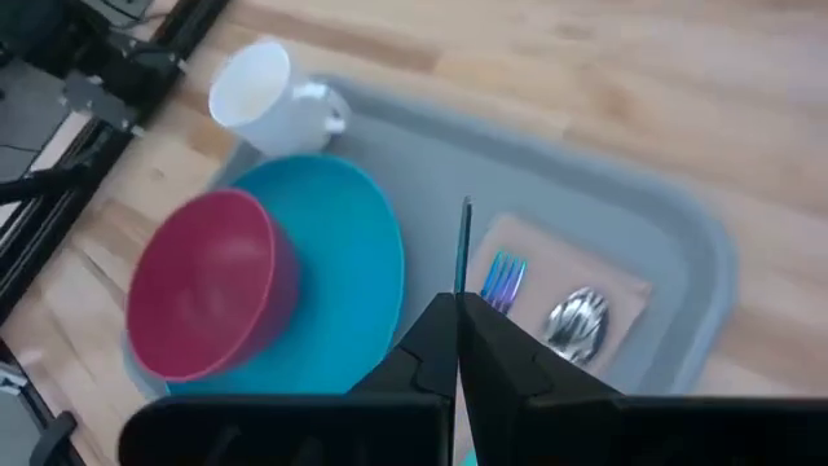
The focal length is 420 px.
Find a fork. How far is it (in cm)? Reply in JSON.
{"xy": [501, 285], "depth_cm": 31.3}
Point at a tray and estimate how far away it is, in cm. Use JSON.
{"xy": [437, 155], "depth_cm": 38.1}
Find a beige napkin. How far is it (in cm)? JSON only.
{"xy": [564, 269], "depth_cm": 30.2}
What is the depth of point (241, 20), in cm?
57.2
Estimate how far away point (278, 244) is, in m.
0.308
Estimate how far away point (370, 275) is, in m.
0.350
